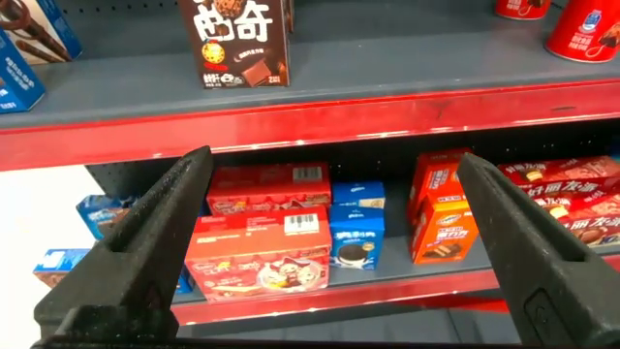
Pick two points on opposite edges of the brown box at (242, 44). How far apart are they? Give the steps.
Physical size ≈ 8.7 cm
Edge pixels: (191, 44), (287, 44)
Size in pixels = 287 - 191 = 96 px
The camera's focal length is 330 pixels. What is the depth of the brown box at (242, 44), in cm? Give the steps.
Depth = focal length × physical size / size in pixels = 330 × 8.7 / 96 = 29.9 cm
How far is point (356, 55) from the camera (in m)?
0.375
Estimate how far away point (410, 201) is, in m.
0.702
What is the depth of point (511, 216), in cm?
9.5
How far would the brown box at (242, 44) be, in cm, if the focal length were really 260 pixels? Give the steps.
Depth = focal length × physical size / size in pixels = 260 × 8.7 / 96 = 23.6 cm
